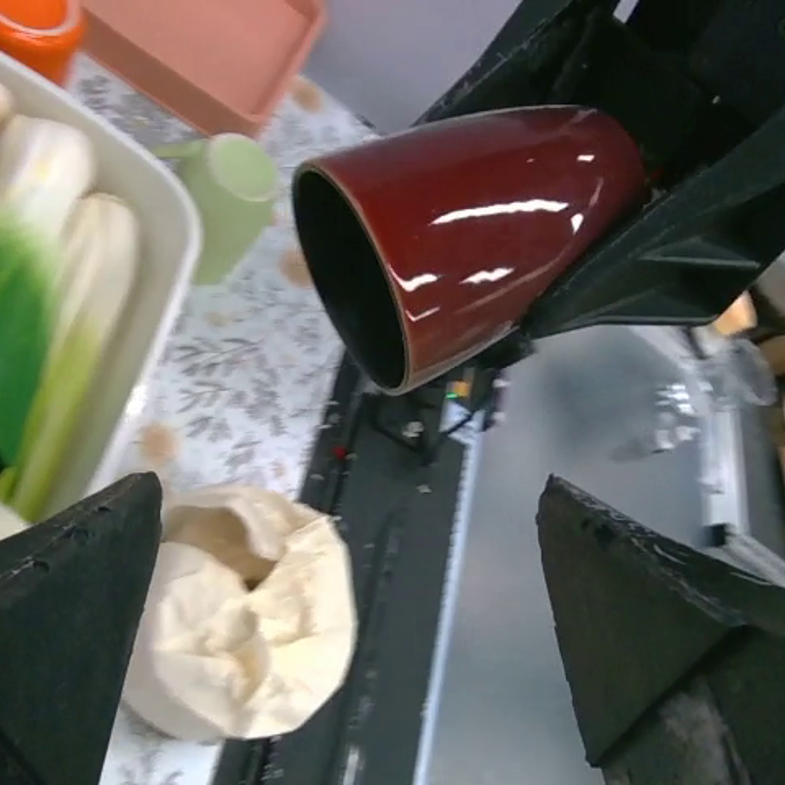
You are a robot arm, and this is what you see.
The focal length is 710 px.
Query: If the photo is flipped horizontally, on which side of the pale green mug near 226,170 would the orange mug near 15,33 appear: right or left?
Result: right
Query: Working leftmost-first in the camera view, which should be grasped before the other, the pale green mug near 226,170 or the orange mug near 15,33?
Result: the orange mug
